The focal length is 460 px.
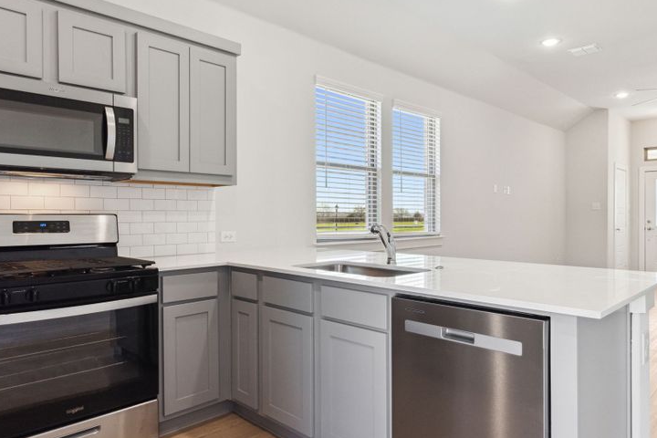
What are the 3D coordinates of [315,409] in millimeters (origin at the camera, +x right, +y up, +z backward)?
(-60, -918, -2230)

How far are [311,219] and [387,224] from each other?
1.01m

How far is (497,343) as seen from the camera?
4.90ft

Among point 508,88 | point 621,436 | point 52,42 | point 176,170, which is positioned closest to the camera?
point 621,436

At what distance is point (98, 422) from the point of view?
88.4 inches

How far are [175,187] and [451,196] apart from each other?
11.4 feet

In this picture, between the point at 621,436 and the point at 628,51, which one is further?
the point at 628,51

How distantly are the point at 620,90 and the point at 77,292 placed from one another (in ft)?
23.5

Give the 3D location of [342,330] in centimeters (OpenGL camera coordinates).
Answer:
(7, -51, -209)

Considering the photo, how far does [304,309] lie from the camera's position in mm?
2281

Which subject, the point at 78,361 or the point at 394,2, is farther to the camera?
the point at 394,2

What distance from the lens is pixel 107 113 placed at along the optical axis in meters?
2.53

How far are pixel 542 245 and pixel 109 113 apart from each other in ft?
22.8

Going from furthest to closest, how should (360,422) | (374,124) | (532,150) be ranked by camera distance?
(532,150), (374,124), (360,422)

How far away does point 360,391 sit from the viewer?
2007mm

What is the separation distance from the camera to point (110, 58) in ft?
8.53

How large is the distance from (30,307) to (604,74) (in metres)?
6.43

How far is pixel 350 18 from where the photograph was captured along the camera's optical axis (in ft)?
12.8

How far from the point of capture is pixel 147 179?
2.79 meters

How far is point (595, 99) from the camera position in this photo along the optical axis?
6.97 m

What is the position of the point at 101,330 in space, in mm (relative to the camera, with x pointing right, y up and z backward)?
(-1072, -531, -2259)

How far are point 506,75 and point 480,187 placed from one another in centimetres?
146

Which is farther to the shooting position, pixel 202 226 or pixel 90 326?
pixel 202 226
